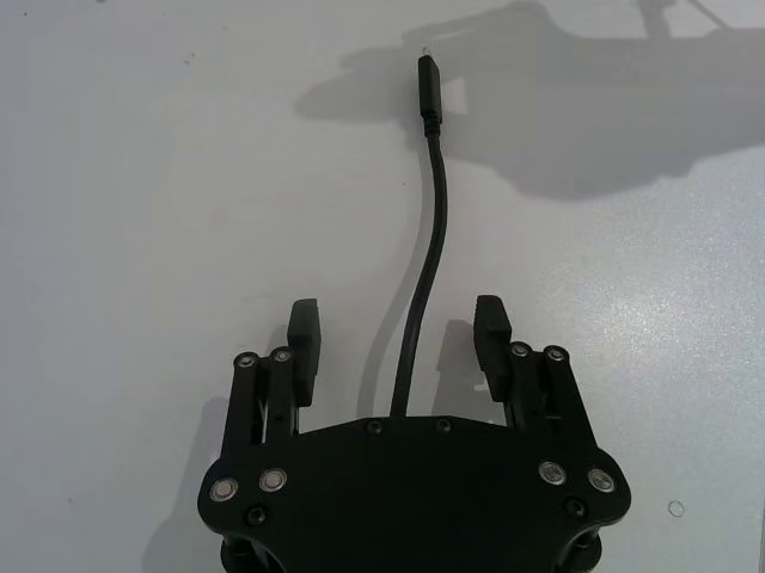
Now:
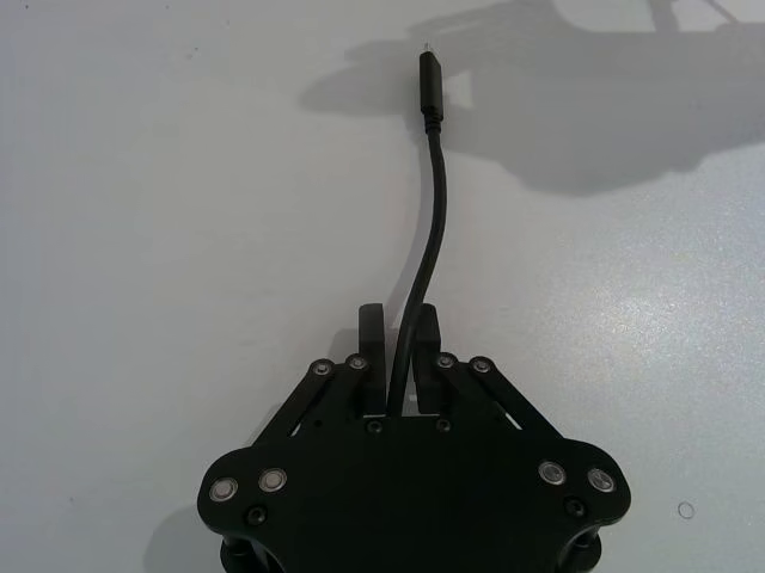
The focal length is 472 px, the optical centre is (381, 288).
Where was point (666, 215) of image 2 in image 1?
[657, 218]
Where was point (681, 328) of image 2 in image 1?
[672, 329]
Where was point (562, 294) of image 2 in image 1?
[554, 296]
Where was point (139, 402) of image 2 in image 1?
[141, 403]
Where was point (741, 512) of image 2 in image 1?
[730, 510]
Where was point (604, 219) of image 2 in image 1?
[596, 222]
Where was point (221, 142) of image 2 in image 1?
[222, 149]
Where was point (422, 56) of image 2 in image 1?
[421, 60]
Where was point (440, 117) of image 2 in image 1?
[439, 121]
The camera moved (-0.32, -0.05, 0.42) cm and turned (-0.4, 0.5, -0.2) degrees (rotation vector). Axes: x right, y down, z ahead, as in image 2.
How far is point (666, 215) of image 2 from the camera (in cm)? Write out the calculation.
In image 1: (657, 218)
Lens distortion: small
Corrected for the turn = (657, 218) rotated by (0.4, -0.5, 0.2) degrees = (652, 216)
Shift in x = 652 − 666 = -14 px
Pixels from centre = 652 − 381 = 271 px
Depth = (focal length × move right − pixels from centre × move ahead) / shift = (472 × (-0.32) − 271 × 0.42) / (-14) = (-151.04 − 113.82) / (-14) = -264.86 / (-14) = 18.9 cm
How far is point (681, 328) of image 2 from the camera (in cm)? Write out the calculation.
In image 1: (672, 329)
Lens distortion: small
Corrected for the turn = (672, 329) rotated by (0.4, -0.5, 0.2) degrees = (666, 326)
Shift in x = 666 − 681 = -15 px
Pixels from centre = 666 − 381 = 285 px
Depth = (focal length × move right − pixels from centre × move ahead) / shift = (472 × (-0.32) − 285 × 0.42) / (-15) = (-151.04 − 119.7) / (-15) = -270.74 / (-15) = 18.0 cm
